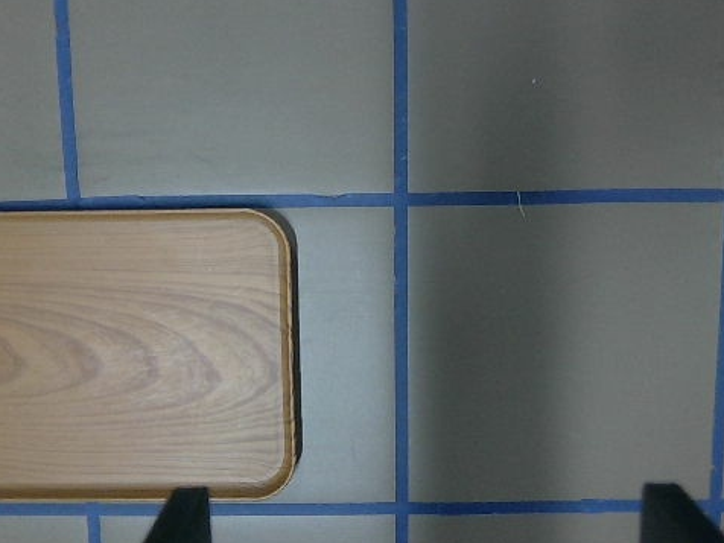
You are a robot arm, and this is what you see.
The distance between the lens and the spot at 695,298 is 0.525 metres.
The actual distance between the spot at 358,93 and the spot at 581,251 is close to 0.203 metres.
The z-distance from the camera to the spot at 358,93 is 0.508 metres.
From the lens, the spot at 422,247 is about 0.525 metres away.
The straight-line distance between the spot at 490,70 and the spot at 577,58 is 0.063 metres.
The estimated distance from the spot at 422,247 to the spot at 695,298 is 0.209 metres.
